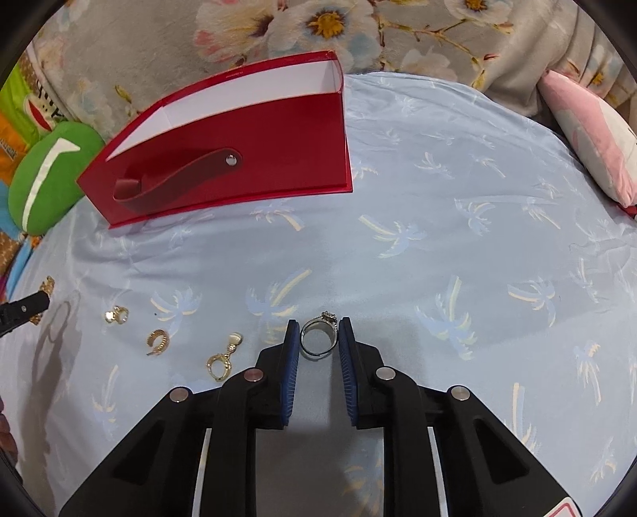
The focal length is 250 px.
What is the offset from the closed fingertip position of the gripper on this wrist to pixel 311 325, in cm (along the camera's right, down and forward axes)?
(-0.6, -0.3, 0.9)

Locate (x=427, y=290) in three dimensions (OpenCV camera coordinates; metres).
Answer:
(0.067, 0.014, 0.143)

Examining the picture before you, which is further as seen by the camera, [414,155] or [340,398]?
[414,155]

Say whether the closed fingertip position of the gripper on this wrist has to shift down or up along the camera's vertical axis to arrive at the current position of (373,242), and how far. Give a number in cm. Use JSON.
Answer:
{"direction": "up", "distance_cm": 5.4}

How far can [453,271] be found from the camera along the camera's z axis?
5.89 inches

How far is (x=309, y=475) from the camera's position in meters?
0.09

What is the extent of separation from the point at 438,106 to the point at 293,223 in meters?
0.34

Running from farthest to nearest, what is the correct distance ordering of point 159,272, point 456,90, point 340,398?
point 456,90 → point 159,272 → point 340,398

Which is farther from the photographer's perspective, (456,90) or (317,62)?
(456,90)

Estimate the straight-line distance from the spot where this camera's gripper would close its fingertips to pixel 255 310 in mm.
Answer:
46

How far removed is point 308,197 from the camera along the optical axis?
0.702 feet

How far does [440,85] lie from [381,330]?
1.521 ft

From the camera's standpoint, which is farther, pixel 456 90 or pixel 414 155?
pixel 456 90

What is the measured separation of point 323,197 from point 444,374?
16.8 centimetres

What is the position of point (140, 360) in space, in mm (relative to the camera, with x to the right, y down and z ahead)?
(-125, 65, 130)

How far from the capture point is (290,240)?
0.599ft

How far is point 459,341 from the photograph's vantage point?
0.392 ft

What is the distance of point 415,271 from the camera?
0.504 feet

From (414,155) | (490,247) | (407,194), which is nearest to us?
(490,247)

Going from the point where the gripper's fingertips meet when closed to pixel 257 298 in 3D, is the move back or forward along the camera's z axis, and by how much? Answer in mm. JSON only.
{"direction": "forward", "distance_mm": 24}

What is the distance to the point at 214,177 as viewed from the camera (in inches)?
7.73

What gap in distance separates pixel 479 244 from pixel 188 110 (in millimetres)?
482

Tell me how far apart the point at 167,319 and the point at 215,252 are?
0.07 metres

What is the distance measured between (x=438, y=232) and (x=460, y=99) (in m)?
0.35

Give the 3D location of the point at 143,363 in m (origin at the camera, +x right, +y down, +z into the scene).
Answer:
(-0.122, 0.066, 0.129)

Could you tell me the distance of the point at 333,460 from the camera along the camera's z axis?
0.09m

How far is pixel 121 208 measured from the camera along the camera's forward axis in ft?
0.73
